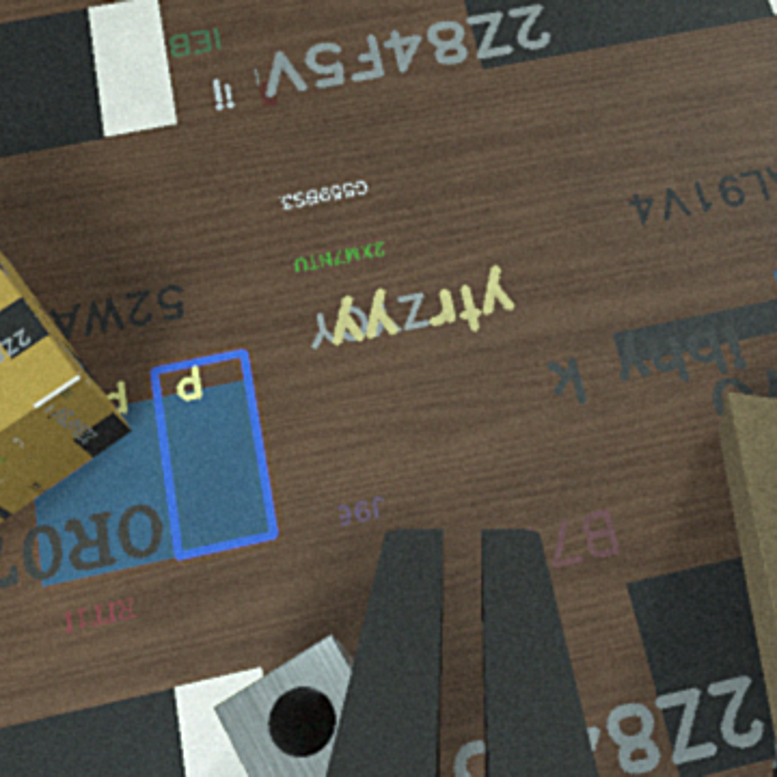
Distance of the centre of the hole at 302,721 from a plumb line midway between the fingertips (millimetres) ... 53 mm
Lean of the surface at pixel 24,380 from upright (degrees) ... 90°
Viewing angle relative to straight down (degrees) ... 20°
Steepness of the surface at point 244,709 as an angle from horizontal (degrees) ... 0°
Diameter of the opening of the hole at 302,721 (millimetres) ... 23 mm
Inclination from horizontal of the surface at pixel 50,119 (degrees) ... 0°
